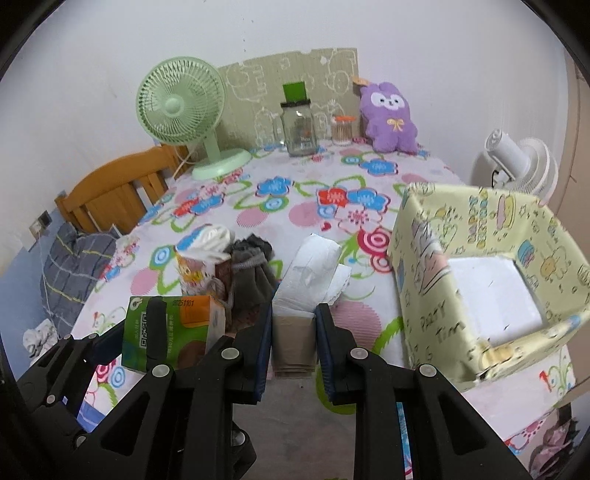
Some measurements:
the brown tissue pack at (295, 343) depth = 4.4 inches.
the yellow box at (483, 281) z distance from camera = 7.3 inches.
the spot at pixel (225, 371) depth from viewpoint = 2.7 inches.
